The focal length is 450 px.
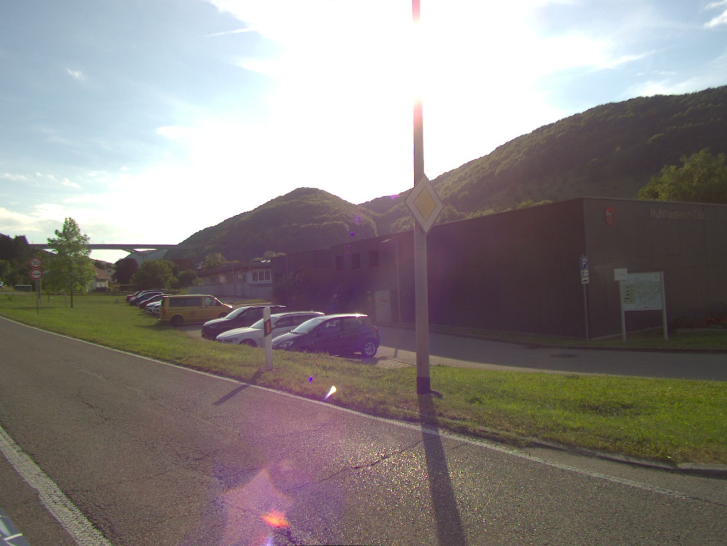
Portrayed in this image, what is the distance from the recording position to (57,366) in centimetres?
810

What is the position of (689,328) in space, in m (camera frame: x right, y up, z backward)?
(12.27, -2.02, -17.94)

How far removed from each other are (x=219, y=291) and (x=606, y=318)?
6845 cm

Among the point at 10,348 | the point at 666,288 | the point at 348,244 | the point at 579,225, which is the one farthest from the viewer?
the point at 348,244

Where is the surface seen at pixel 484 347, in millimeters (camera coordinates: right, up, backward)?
(4641, -2785, -17849)

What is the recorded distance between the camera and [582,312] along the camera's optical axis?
19.2 metres

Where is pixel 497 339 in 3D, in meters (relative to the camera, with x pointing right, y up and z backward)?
(5.55, -2.68, -19.19)

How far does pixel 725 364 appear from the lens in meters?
11.5

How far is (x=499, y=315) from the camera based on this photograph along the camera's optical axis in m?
22.9

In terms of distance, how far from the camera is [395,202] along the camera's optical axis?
610cm

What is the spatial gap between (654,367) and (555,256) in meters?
9.01

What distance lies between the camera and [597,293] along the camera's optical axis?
1921 centimetres

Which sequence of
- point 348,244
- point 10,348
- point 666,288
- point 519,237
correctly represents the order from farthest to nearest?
point 348,244 → point 519,237 → point 666,288 → point 10,348

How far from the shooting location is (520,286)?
21.8 m

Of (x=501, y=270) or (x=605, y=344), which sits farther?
(x=501, y=270)

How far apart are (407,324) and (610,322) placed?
12322mm

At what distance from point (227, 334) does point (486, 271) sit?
1328 cm

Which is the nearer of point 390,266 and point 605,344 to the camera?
point 605,344

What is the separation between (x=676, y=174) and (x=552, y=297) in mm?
43952

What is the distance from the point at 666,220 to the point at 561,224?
6.53m

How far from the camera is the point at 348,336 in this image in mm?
15081

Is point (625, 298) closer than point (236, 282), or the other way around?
point (625, 298)

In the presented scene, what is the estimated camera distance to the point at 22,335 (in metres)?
14.1
